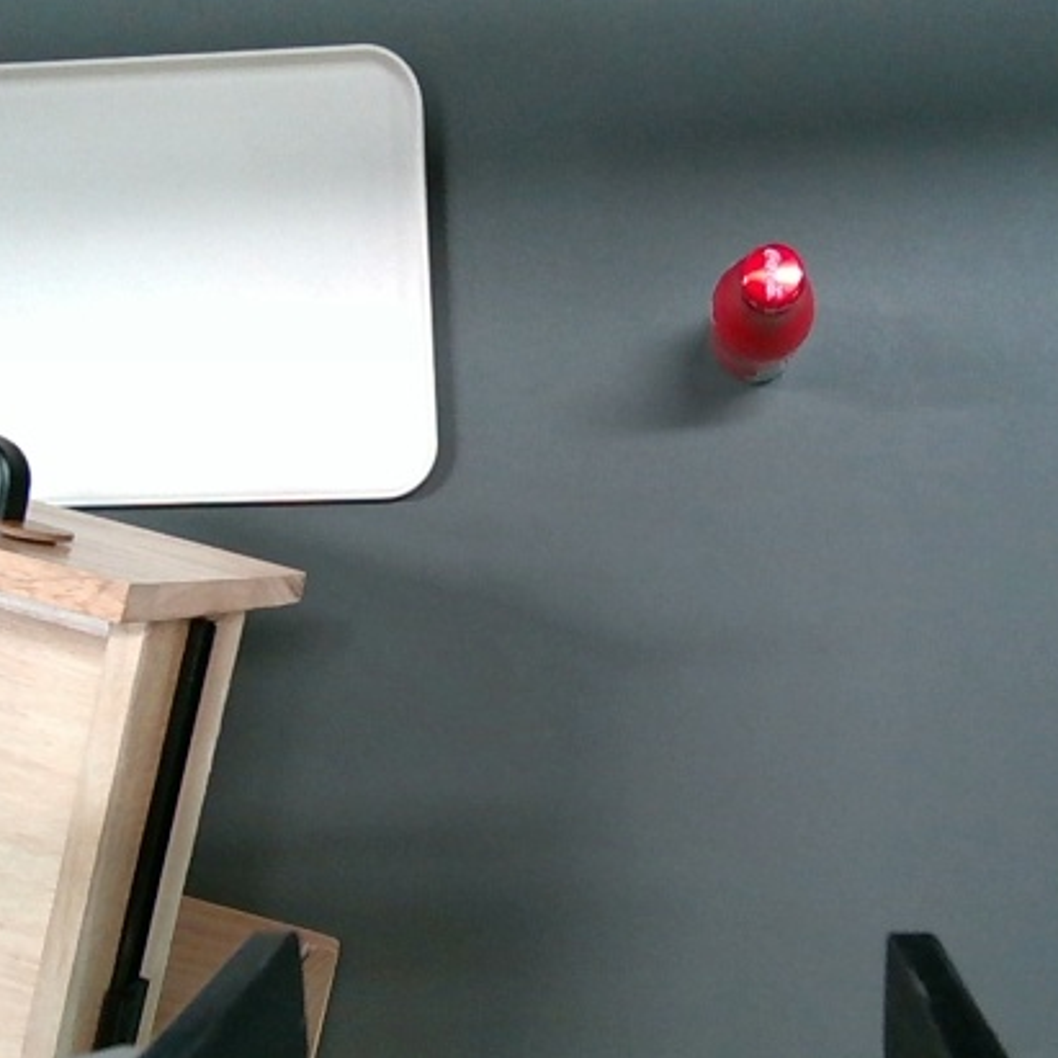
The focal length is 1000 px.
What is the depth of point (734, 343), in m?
0.50
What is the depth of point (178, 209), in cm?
61.7
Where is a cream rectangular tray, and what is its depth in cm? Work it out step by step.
Location: (145, 269)
Endpoints: (116, 61), (138, 503)
Size in the image = √((138 − 116)² + (503 − 61)²) = 443 px
Physical size ≈ 27.4 cm
Depth = focal length × physical size ÷ size in the image = 1000 × 27.4 ÷ 443 = 61.9 cm
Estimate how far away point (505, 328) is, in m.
0.62
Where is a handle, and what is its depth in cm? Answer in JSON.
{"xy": [11, 480], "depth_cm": 36.4}
